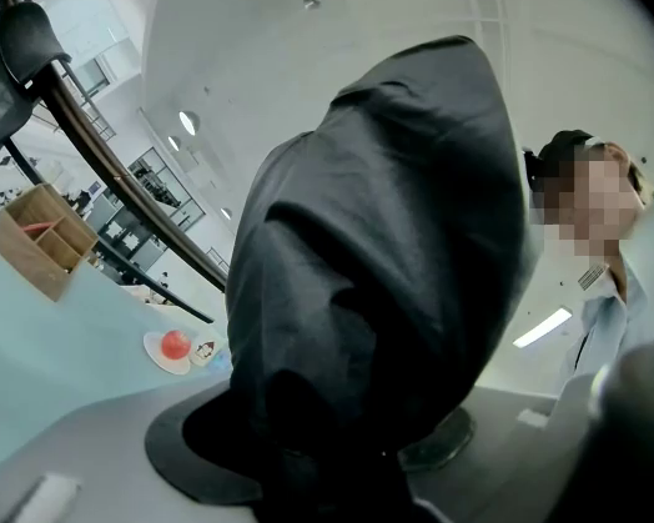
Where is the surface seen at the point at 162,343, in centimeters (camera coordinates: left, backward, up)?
(42.0, -35.6, -20.6)

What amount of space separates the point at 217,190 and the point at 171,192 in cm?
152.0

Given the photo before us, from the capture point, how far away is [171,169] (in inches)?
166.70

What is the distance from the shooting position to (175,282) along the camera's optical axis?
4.67 m

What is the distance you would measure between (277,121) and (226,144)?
1.84m

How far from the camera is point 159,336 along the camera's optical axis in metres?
0.39

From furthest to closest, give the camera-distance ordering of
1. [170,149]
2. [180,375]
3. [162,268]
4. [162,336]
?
[162,268] > [170,149] > [162,336] > [180,375]

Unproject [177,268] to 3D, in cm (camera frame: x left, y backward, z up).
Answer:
(462.1, -488.0, -16.1)

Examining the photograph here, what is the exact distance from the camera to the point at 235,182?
16.967 feet

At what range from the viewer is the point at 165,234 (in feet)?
1.72

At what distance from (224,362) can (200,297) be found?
5.33 metres

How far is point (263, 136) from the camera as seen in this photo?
3453mm

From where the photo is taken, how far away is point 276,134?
3301mm

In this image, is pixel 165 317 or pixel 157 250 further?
pixel 157 250

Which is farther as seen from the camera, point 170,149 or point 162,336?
point 170,149

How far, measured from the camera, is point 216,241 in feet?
21.17

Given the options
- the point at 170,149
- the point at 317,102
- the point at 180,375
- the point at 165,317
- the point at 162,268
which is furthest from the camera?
the point at 162,268

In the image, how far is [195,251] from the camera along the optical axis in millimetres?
639

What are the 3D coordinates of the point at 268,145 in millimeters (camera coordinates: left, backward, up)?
(1202, -3613, 2504)

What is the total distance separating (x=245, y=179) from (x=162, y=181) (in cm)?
248.1

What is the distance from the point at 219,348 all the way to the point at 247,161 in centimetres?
495.1

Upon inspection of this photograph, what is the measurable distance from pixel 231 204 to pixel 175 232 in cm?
641.6
